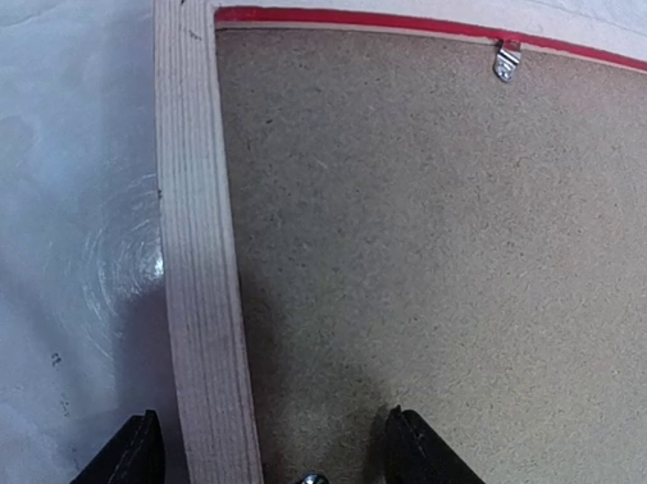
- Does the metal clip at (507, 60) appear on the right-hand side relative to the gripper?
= yes
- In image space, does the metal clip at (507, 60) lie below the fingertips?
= no
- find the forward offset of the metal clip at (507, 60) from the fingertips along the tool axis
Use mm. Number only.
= 79
